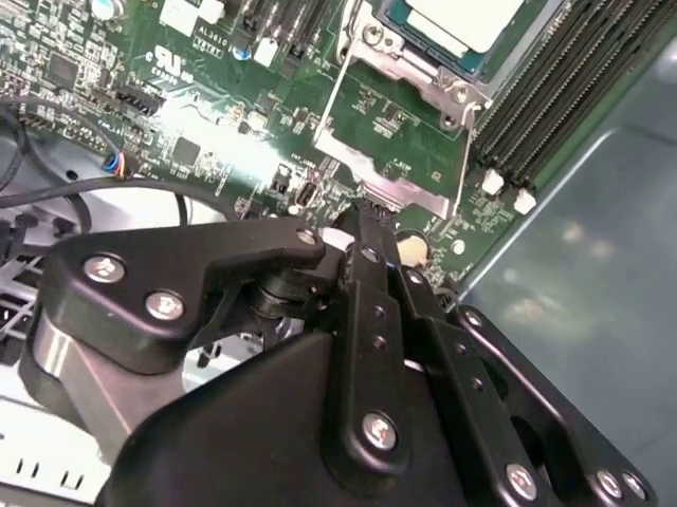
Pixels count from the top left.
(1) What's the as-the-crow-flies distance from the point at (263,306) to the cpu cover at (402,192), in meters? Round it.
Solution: 0.13 m.
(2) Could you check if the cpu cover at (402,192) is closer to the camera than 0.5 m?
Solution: Yep.
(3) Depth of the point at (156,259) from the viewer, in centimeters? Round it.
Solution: 8 cm.
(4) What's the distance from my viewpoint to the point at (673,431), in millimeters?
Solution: 117 mm.
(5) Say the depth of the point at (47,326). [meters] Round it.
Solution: 0.07 m.
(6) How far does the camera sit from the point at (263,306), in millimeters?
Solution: 107 mm.
